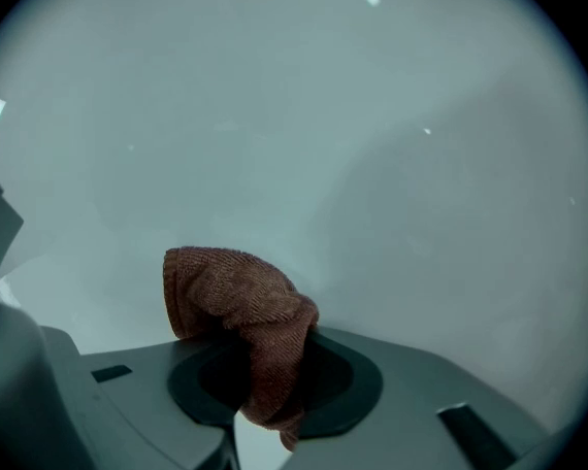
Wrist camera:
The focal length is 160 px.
[INFO] brown cloth pixel: column 231, row 292
[INFO] camera range to the spot at column 225, row 294: 7.4 centimetres
[INFO] the spot at column 300, row 335 distance from viewpoint: 7.2 centimetres
